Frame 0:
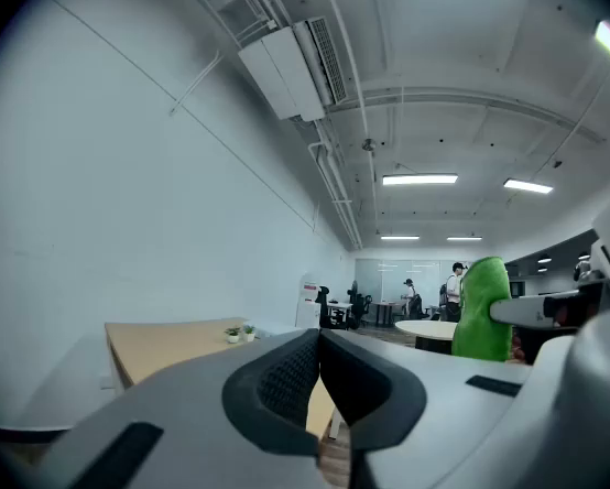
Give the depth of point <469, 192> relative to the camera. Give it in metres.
Point <469, 192> sits about 3.30 m away.
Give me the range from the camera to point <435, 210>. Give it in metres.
Close to 4.66 m.
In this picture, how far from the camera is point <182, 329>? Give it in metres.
Depth: 0.80 m.
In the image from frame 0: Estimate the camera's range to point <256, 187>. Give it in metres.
Around 1.78 m.
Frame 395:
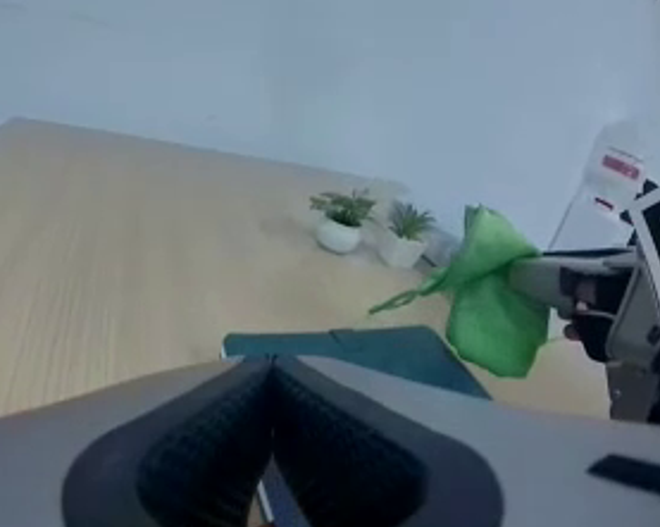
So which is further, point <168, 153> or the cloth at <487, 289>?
Farther: point <168, 153>
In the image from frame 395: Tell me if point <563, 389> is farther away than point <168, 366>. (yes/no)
yes
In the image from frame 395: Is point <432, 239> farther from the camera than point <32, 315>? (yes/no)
yes
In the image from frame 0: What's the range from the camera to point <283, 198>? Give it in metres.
Looks like 2.28 m.
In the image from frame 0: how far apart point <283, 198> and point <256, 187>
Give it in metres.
I get 0.55 m.
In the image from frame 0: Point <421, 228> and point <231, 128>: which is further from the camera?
I'd go with point <421, 228>.
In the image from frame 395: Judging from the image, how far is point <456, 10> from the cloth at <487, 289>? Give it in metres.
My estimate is 1.03 m.
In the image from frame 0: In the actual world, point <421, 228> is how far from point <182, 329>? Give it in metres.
That's roughly 7.05 m.
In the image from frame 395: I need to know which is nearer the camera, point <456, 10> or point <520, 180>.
The closer one is point <456, 10>.
